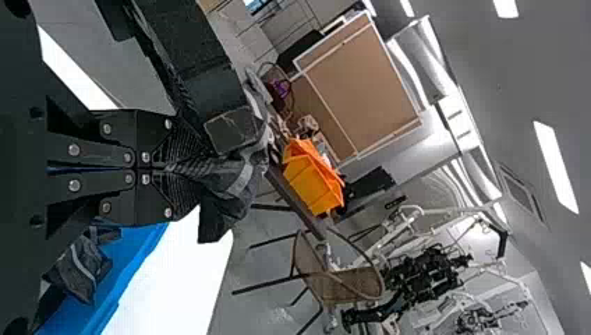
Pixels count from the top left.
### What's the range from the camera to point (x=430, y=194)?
approximately 4.93 m

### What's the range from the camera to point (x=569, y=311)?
approximately 5.37 m

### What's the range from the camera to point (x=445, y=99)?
approximately 4.02 m

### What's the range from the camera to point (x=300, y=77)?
approximately 3.34 m

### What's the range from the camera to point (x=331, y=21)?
approximately 4.67 m

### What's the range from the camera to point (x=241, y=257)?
approximately 2.13 m

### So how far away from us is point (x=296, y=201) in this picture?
approximately 1.35 m

